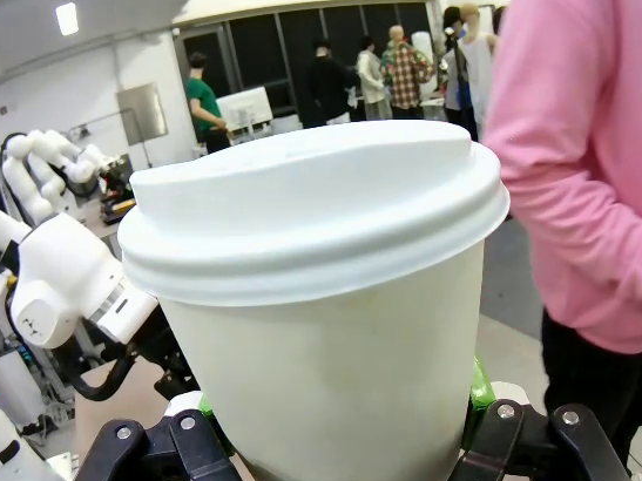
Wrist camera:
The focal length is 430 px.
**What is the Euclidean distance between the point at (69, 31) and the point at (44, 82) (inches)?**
It comes to 54.6in.

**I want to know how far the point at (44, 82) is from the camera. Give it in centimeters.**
Approximately 475.0cm.

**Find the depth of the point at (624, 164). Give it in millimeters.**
Close to 401mm.

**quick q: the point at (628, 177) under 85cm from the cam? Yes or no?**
yes

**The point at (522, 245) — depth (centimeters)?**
It's roughly 279.8cm from the lens.

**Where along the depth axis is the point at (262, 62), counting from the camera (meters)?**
Roughly 5.969m.

